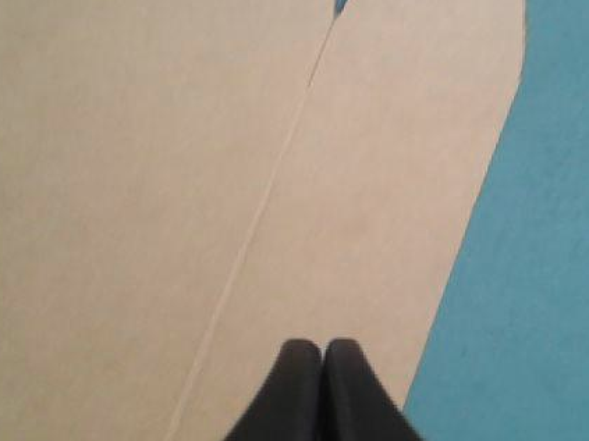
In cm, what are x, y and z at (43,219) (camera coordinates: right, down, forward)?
(-11.8, -0.1, 33.0)

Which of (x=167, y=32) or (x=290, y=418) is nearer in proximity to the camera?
(x=290, y=418)

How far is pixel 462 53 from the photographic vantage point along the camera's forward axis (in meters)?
0.351

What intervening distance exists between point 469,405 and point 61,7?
27.8cm

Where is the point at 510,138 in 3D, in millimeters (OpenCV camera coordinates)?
(110, -42, 348)

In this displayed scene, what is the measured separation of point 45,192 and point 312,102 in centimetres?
13.6

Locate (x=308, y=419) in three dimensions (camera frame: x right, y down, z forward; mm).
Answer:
(2, 26, 92)

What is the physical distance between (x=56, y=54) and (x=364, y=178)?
162 millimetres

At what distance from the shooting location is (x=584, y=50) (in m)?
0.355

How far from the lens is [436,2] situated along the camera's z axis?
0.353 meters

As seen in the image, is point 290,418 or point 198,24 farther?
point 198,24

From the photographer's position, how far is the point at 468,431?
33.2cm

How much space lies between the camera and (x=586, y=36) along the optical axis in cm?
35.6

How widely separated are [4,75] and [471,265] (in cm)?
24.5

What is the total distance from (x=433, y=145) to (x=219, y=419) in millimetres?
169

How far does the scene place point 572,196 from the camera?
1.137ft

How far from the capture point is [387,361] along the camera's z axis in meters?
0.333

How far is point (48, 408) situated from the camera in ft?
1.051

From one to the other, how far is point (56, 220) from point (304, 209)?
0.387ft

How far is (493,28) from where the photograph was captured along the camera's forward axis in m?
0.354

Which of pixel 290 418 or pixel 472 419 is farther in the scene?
pixel 472 419
